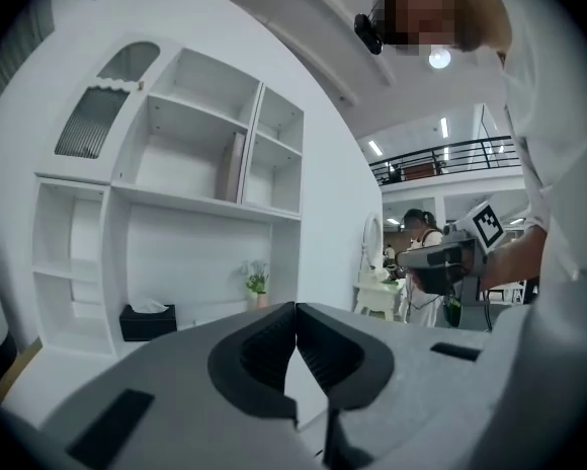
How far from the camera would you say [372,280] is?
4.995 ft

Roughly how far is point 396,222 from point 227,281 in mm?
6444

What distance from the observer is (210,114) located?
1.331 ft

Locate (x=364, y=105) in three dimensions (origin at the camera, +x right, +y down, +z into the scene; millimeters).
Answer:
(2230, -3979, 3606)

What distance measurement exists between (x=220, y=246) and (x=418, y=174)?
15.110 feet

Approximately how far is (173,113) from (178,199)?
1.076 feet

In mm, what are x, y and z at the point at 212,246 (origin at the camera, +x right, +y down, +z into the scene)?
(-369, 55, 643)

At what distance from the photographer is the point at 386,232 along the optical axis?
580.0cm

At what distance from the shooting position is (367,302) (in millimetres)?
1425

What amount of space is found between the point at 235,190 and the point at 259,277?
1.311 ft

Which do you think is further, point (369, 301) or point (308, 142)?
point (369, 301)

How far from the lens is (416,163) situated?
320.0 centimetres

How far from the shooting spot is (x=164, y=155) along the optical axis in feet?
1.582

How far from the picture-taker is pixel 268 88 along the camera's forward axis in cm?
54.7

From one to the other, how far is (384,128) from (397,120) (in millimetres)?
509

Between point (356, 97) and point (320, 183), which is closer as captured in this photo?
point (320, 183)

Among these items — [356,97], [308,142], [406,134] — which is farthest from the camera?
[406,134]

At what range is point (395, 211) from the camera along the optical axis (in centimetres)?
473.2

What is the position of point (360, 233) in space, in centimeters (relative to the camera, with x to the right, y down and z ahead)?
(74.4, -1.4, 161.3)

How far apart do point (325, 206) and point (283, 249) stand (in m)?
0.573

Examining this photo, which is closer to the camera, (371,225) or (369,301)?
(369,301)

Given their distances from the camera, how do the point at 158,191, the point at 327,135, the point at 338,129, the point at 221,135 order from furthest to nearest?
the point at 338,129
the point at 327,135
the point at 221,135
the point at 158,191

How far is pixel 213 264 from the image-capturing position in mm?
646
